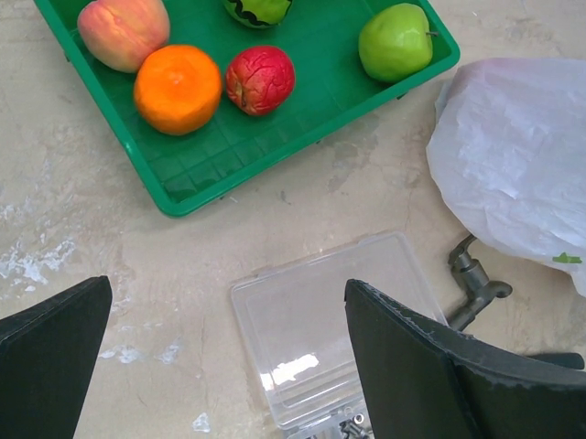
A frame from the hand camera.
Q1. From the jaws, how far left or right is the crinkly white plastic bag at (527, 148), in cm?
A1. right 27

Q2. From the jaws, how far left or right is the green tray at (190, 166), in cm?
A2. left 5

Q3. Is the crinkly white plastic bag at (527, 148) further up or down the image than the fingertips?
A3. Up.

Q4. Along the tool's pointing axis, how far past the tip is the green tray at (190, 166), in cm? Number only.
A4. 23

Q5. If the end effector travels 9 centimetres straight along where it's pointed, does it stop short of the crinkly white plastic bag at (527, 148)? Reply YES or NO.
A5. YES.

